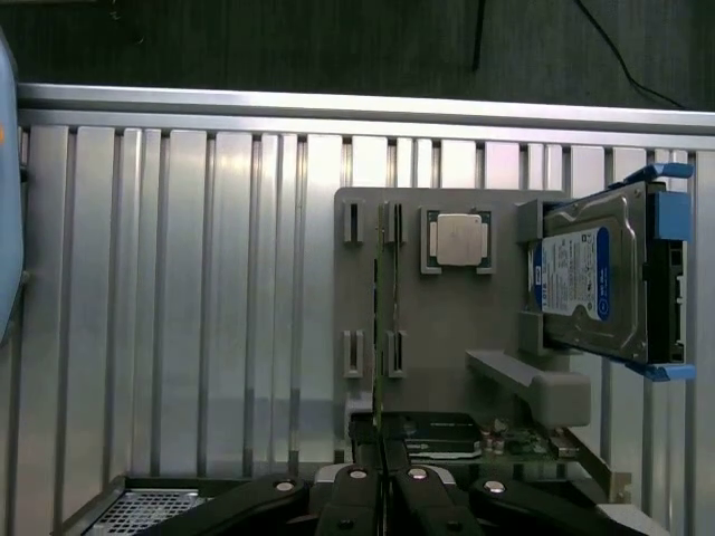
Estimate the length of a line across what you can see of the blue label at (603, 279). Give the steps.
Real span: about 5.7 cm
Edges: (603, 228), (603, 319)
Span in pixels = 319 - 228 = 91 px
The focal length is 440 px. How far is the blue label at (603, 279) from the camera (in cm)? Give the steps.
Depth = focal length * real span / span in pixels = 440 * 5.7 / 91 = 27.6 cm
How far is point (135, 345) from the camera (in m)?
0.377
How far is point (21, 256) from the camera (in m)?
0.348
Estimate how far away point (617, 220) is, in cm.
25.9
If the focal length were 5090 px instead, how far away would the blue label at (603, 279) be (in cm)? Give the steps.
Depth = focal length * real span / span in pixels = 5090 * 5.7 / 91 = 318.8 cm
